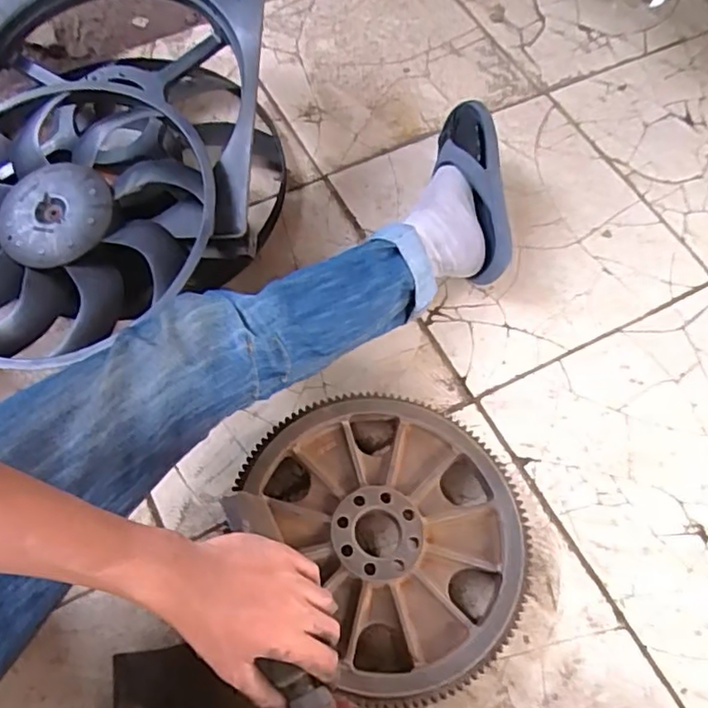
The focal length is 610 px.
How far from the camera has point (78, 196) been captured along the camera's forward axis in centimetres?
70.7

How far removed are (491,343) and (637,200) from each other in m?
0.34

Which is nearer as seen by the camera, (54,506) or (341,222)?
(54,506)

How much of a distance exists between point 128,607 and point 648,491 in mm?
607

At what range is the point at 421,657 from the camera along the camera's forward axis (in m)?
0.60

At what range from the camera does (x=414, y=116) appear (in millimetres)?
993

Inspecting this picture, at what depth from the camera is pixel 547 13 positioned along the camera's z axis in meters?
1.12

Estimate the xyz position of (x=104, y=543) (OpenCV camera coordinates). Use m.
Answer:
(-0.160, 0.121, 0.373)

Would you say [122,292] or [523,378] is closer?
[122,292]

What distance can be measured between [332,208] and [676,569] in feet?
2.06

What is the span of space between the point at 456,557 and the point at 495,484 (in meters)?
0.09

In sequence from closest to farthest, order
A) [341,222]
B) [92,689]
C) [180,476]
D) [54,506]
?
[54,506], [92,689], [180,476], [341,222]

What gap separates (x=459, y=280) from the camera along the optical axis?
841 millimetres

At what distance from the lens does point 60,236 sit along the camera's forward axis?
0.70 meters

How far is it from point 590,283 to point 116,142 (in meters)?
0.71

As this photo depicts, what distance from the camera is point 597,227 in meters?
0.91

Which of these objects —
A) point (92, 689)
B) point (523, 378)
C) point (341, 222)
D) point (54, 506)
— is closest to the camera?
point (54, 506)

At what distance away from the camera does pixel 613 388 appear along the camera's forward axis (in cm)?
80.5

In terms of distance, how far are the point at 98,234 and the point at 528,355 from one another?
1.835 feet

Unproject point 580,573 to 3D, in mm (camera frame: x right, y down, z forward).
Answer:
(246, 244, 698)

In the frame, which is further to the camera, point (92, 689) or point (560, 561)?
point (560, 561)

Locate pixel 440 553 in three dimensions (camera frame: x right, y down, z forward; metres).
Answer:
(0.088, 0.213, 0.656)

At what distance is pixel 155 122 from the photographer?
787 mm
